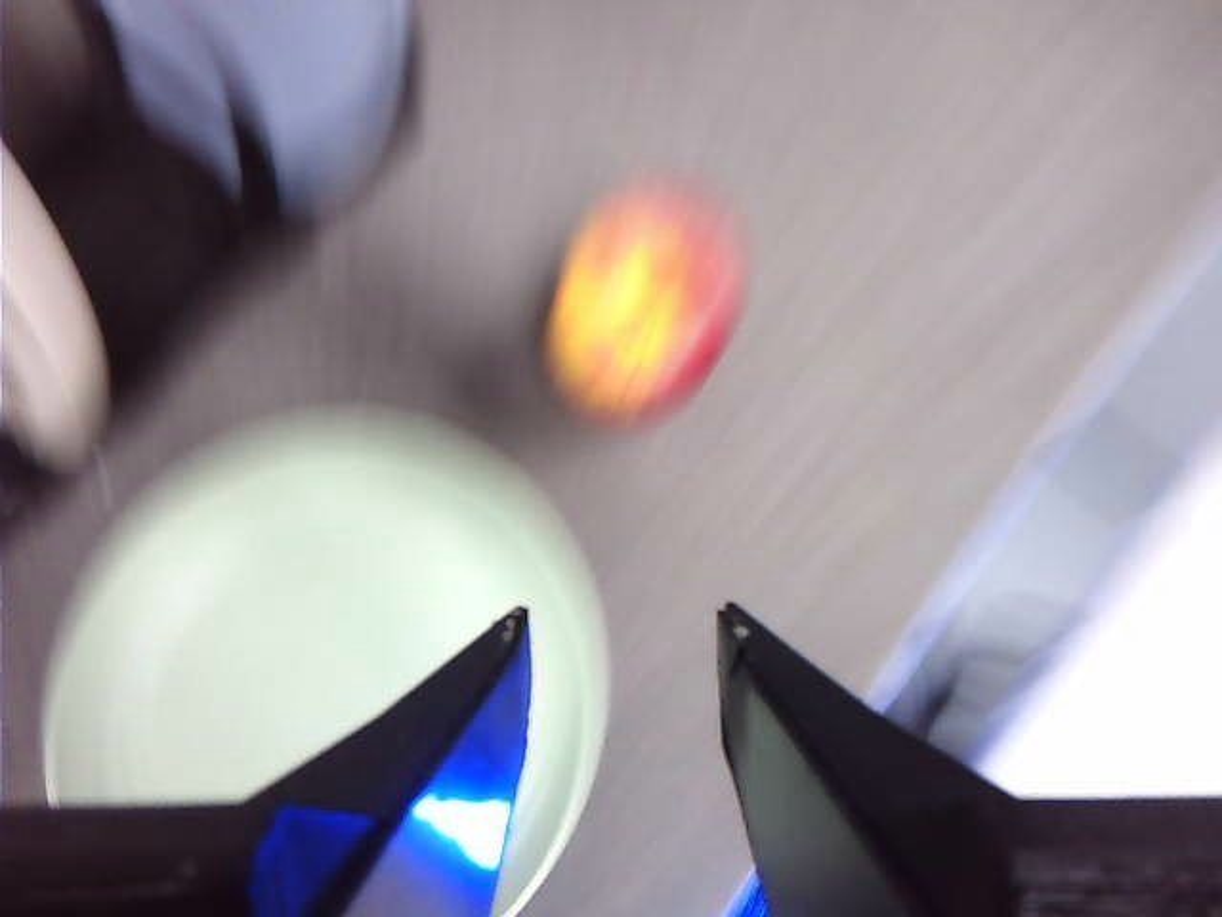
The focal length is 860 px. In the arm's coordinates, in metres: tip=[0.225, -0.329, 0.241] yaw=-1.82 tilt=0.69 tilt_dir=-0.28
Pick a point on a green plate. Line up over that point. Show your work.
Green plate: at (306, 612)
Where the gripper would land: (617, 727)
Offset right in the image ≈ -0.121 m
Offset up in the image ≈ 0.043 m
Image right, in the arm's axes = (cos(yaw), sin(yaw)) = (cos(-1.82), sin(-1.82)) = (-0.247, -0.969)
Image up, in the arm's axes = (-sin(yaw), cos(yaw)) = (0.969, -0.247)
Move = offset right * image right + offset up * image up = -0.121 * (-0.247, -0.969) + 0.043 * (0.969, -0.247) = (0.072, 0.107) m
Goal = tip + move = (0.225, -0.329) + (0.072, 0.107) = (0.297, -0.222) m
Distance to move = sqrt(0.072^2 + 0.107^2) = 0.129 m
Lined up before moving (within 0.02 m)? 0.129 >= 0.02, so no
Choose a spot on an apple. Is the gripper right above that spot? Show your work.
Apple: at (640, 302)
Where the gripper would land: (617, 727)
Offset right in the image ≈ 0.008 m
Offset up in the image ≈ 0.143 m
Image right, in the arm's axes = (cos(yaw), sin(yaw)) = (cos(-1.82), sin(-1.82)) = (-0.247, -0.969)
Image up, in the arm's axes = (-sin(yaw), cos(yaw)) = (0.969, -0.247)
Move = offset right * image right + offset up * image up = 0.008 * (-0.247, -0.969) + 0.143 * (0.969, -0.247) = (0.137, -0.043) m
Goal = tip + move = (0.225, -0.329) + (0.137, -0.043) = (0.362, -0.372) m
Distance to move = sqrt(0.137^2 + (-0.043)^2) = 0.144 m
Lined up (within 0.02 m)? 0.144 >= 0.02, so no
